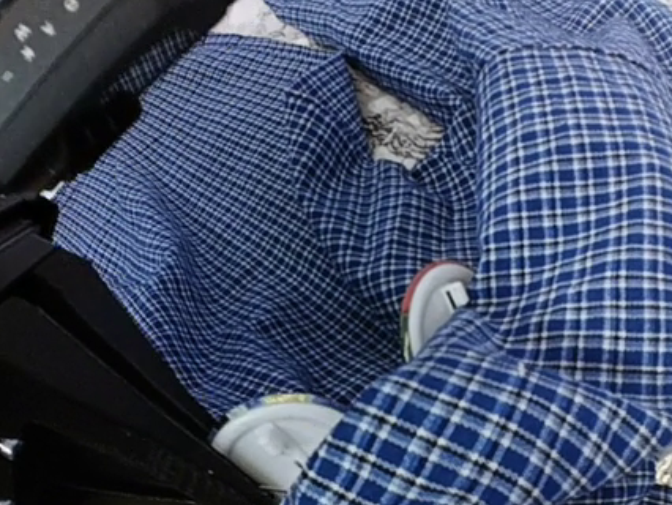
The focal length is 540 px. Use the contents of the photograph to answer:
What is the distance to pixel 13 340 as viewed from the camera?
89 millimetres

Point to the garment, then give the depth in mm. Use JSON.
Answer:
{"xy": [480, 442], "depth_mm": 82}

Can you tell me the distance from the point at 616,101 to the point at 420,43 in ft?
0.469

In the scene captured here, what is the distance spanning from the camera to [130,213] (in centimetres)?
30.9

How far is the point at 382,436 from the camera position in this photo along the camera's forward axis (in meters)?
0.085

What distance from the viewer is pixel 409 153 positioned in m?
0.257

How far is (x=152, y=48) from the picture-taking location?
0.080 meters

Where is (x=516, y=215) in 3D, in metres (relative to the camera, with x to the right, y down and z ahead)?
(0.046, -0.010, 0.134)

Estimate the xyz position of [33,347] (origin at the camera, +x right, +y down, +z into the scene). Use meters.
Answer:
(-0.058, 0.017, 0.092)

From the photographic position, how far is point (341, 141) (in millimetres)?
228

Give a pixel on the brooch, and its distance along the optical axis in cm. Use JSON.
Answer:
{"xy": [436, 305], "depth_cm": 13.4}

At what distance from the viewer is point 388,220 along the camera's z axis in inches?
7.89

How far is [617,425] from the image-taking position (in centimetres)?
8.5

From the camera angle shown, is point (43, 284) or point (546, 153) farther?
point (546, 153)

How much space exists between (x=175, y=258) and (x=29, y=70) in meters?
0.178

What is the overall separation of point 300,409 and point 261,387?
0.066 m

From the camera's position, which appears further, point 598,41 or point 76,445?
point 598,41

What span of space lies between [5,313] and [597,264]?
0.418 ft

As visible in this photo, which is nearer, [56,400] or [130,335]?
[56,400]
